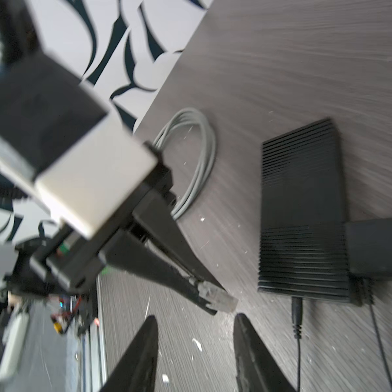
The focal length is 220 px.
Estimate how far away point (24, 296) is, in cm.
39.3
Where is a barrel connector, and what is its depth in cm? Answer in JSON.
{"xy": [296, 314], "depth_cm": 16.4}
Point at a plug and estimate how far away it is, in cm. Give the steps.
Pixel: (218, 296)
Edge pixels: (197, 288), (235, 309)
Size in the image = √((235 − 197)² + (309 − 288)²) = 43 px
Actual size ≈ 2.7 cm
Depth = focal length × actual size ÷ size in the image = 220 × 2.7 ÷ 43 = 13.8 cm
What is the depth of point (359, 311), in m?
0.154
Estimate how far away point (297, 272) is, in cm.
16.4
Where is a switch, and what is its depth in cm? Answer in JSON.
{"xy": [302, 217], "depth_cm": 17.7}
